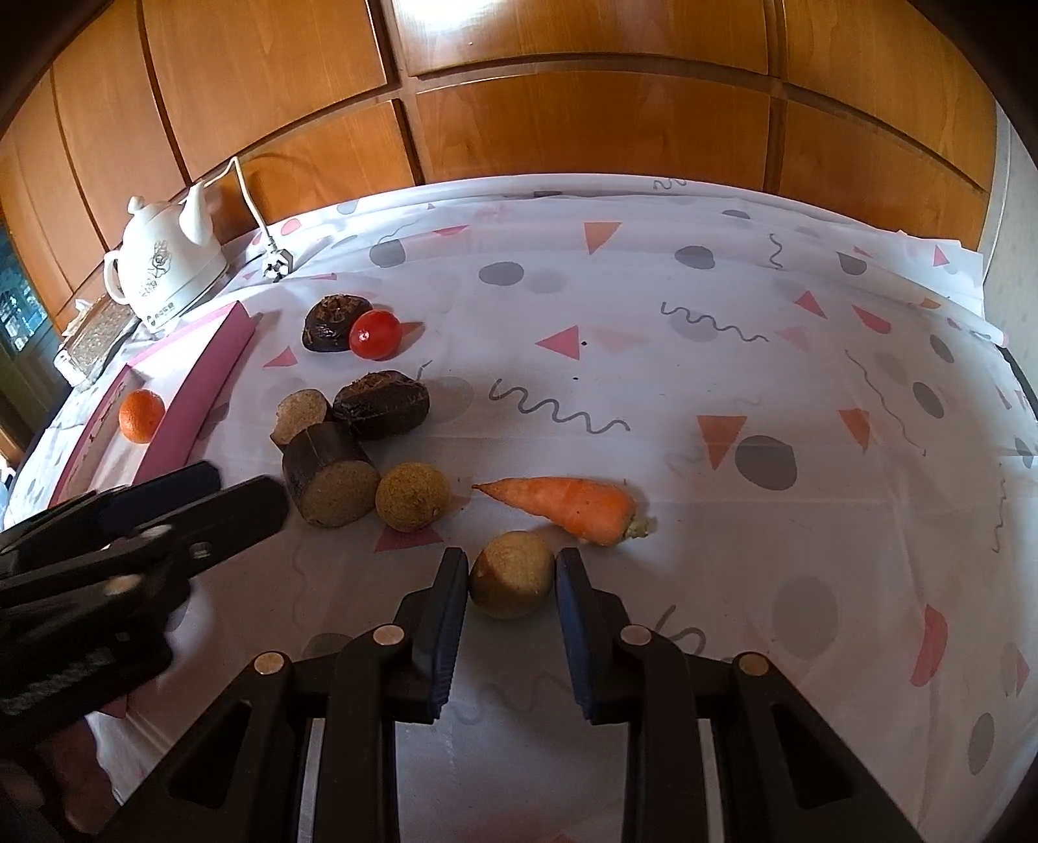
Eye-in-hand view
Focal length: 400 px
Q1. Suppose the brown round fruit at (412, 496) gets towed away from the carrot. Which side of the brown round fruit at (412, 496) is at the back, right or left?
A1. right

Q2. If the red tomato at (376, 334) is ranked as more distant from the camera than the brown round fruit at (412, 496), is that ranking wrong or correct?
A2. correct

Q3. After applying np.flipud to the image, which would appear lower, the carrot or the red tomato at (376, 334)?
A3. the red tomato

Q4. To shrink the gap between the carrot and the brown round fruit at (412, 496), which way in the picture should the carrot be slid, left or right?
A4. left

